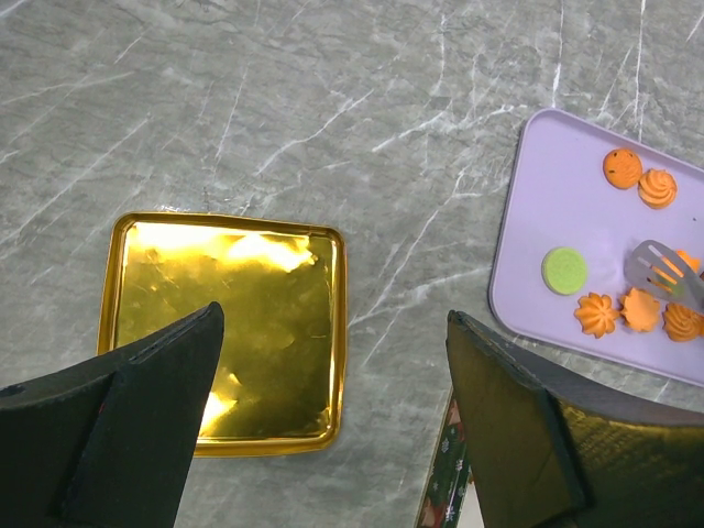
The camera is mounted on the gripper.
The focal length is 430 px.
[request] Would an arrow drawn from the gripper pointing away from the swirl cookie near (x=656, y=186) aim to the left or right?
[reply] left
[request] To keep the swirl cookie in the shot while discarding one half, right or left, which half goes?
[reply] left
